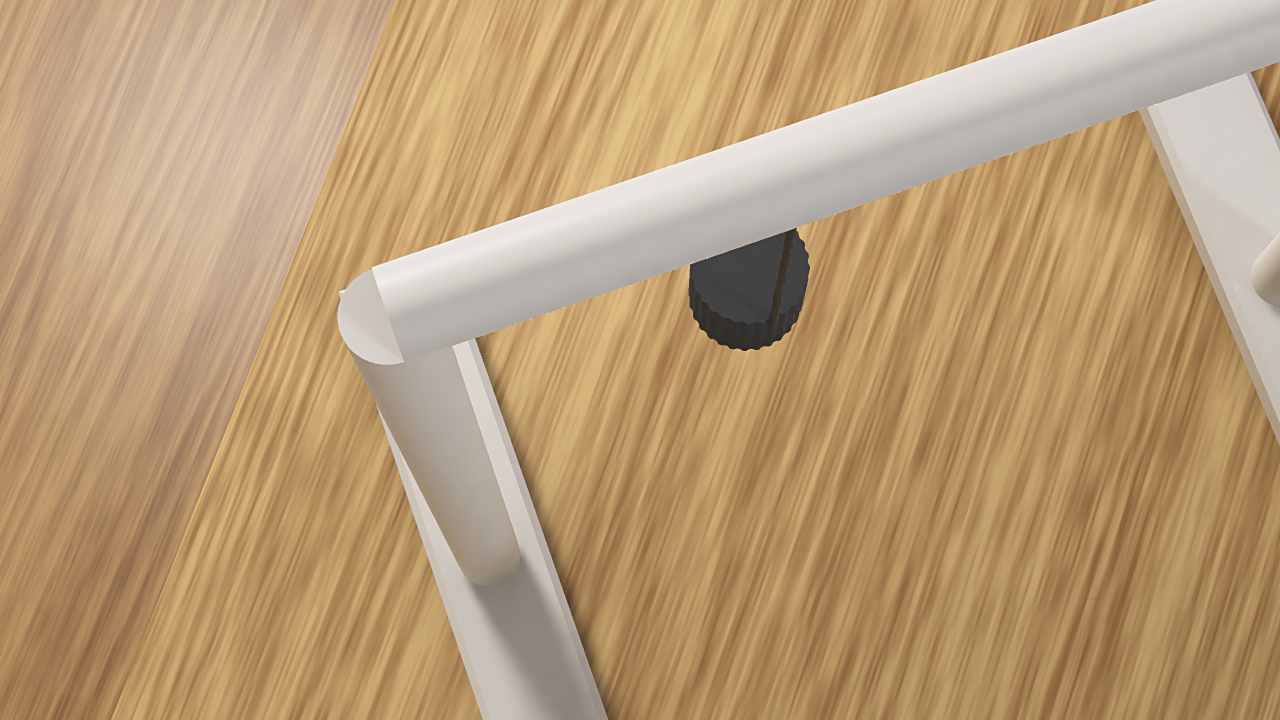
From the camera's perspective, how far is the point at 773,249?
1.642 feet

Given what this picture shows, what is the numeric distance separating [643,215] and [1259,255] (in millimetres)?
310

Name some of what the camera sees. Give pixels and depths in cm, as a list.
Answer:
- cap (747, 293): 49.9 cm

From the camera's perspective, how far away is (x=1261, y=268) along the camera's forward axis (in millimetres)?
648

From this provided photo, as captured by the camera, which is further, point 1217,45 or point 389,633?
point 389,633

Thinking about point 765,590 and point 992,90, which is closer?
point 992,90

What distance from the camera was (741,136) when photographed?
2.236 ft

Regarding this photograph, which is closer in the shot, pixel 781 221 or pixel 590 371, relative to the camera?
pixel 781 221

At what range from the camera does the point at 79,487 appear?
1.551 metres

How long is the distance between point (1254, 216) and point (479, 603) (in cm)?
22.8

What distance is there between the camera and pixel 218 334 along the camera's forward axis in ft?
5.160

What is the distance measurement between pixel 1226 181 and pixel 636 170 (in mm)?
157

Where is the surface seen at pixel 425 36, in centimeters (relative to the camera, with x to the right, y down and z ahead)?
(-5.9, -8.9, 68.8)

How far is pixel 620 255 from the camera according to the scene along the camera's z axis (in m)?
0.393

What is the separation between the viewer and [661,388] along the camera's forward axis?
0.666 m

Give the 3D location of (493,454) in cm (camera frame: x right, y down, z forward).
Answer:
(-3.8, 2.4, 65.0)

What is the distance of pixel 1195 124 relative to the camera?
669mm

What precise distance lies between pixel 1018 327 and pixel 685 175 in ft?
0.950
